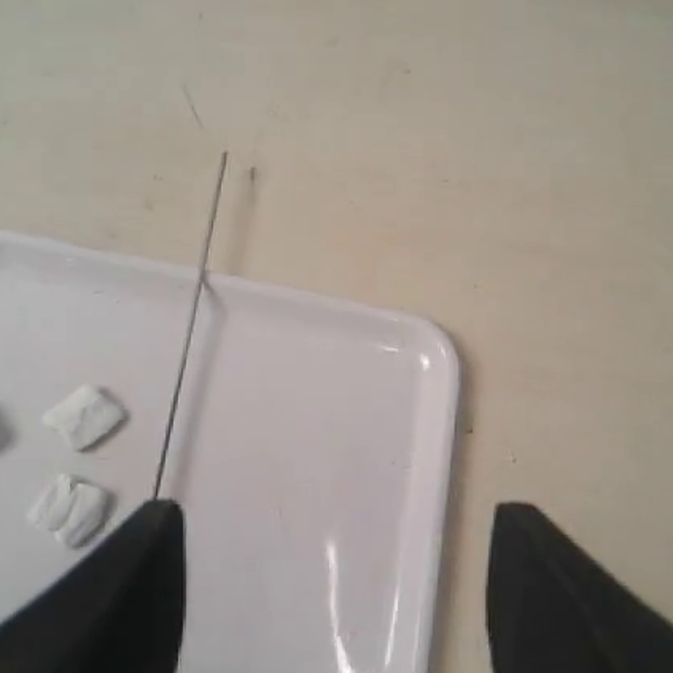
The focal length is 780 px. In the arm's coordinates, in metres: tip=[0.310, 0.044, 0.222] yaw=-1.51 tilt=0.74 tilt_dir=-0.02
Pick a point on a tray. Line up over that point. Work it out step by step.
Tray: pixel (306, 473)
Going straight down, the gripper lands at: (289, 628)
Offset right in the image: about 0.005 m
Offset up in the image: about 0.070 m
Image right, in the arm's axes = (cos(yaw), sin(yaw)) = (cos(-1.51), sin(-1.51)) = (0.061, -0.998)
Image up, in the arm's axes = (-sin(yaw), cos(yaw)) = (0.998, 0.061)
Move = offset right * image right + offset up * image up = 0.005 * (0.061, -0.998) + 0.070 * (0.998, 0.061) = (0.070, -0.001) m
Goal = tip + move = (0.310, 0.044) + (0.070, -0.001) = (0.380, 0.043) m
Length of the move = sqrt(0.070^2 + (-0.001)^2) = 0.070 m
Lined up before the move (within 0.02 m)? 0.070 >= 0.02, so no
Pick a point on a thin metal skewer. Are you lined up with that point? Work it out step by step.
Thin metal skewer: pixel (207, 245)
Going straight down, the gripper lands at: (289, 628)
Offset right in the image: about -0.050 m
Offset up in the image: about 0.193 m
Image right, in the arm's axes = (cos(yaw), sin(yaw)) = (cos(-1.51), sin(-1.51)) = (0.061, -0.998)
Image up, in the arm's axes = (-sin(yaw), cos(yaw)) = (0.998, 0.061)
Move = offset right * image right + offset up * image up = -0.050 * (0.061, -0.998) + 0.193 * (0.998, 0.061) = (0.190, 0.062) m
Goal = tip + move = (0.310, 0.044) + (0.190, 0.062) = (0.500, 0.106) m
Length of the move = sqrt(0.190^2 + 0.062^2) = 0.200 m
Lined up (within 0.02 m)? 0.200 >= 0.02, so no
